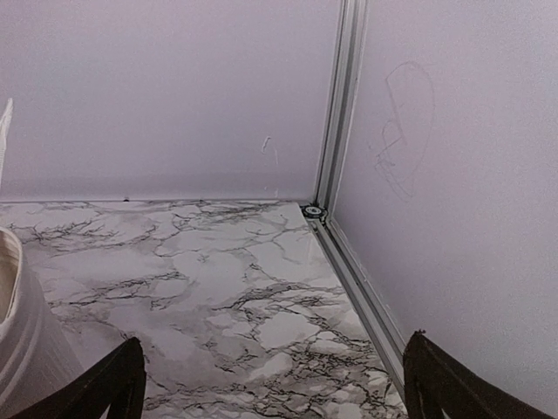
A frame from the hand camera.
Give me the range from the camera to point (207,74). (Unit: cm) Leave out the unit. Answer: 41.6
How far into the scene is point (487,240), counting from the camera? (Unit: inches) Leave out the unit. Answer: 8.0
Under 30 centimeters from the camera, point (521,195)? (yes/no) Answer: Yes
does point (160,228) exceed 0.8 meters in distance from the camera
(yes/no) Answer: No
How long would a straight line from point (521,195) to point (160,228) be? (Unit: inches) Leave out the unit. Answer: 15.8
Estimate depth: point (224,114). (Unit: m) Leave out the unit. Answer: 0.451
